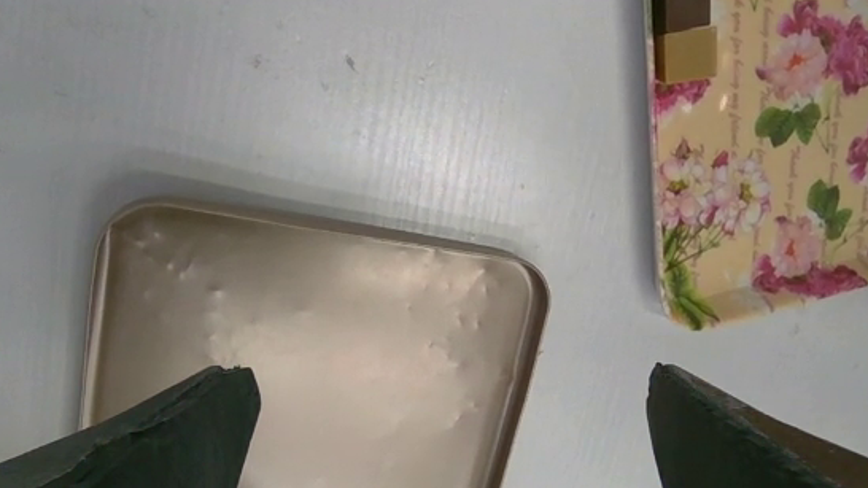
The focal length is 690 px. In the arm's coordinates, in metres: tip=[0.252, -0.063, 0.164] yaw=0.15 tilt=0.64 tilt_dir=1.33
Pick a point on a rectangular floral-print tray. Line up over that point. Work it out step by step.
Rectangular floral-print tray: pixel (833, 148)
Going straight down, the gripper lands at: (354, 239)
Gap right in the image ~ 0.239 m
Gap up in the image ~ 0.031 m
Image right, in the arm's axes = (cos(yaw), sin(yaw)) = (cos(0.15), sin(0.15)) = (0.989, 0.149)
Image up, in the arm's axes = (-sin(yaw), cos(yaw)) = (-0.149, 0.989)
Move = gap right * image right + gap up * image up = 0.239 * (0.989, 0.149) + 0.031 * (-0.149, 0.989) = (0.232, 0.066) m
Goal = tip + move = (0.252, -0.063) + (0.232, 0.066) = (0.484, 0.003) m
Distance to move = sqrt(0.232**2 + 0.066**2) = 0.241 m
Lined up before the move (within 0.02 m)? 0.241 >= 0.02, so no
